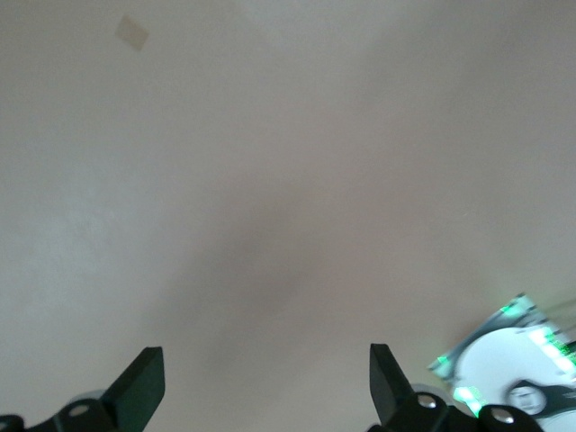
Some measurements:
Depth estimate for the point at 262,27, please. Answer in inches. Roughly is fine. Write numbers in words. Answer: Fifteen inches.
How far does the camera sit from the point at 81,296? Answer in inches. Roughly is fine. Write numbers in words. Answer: Nineteen inches.
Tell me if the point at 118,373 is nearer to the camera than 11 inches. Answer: No.
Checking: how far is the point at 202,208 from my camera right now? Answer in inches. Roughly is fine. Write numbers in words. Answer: Seventeen inches.
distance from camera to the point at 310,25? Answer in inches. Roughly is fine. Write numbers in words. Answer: Fifteen inches.
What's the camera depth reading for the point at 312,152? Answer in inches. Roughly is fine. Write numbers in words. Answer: Seventeen inches.
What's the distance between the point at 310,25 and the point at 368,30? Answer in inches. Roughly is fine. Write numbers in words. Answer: Three inches.
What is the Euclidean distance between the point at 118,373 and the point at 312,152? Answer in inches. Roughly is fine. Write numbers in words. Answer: Seventeen inches.
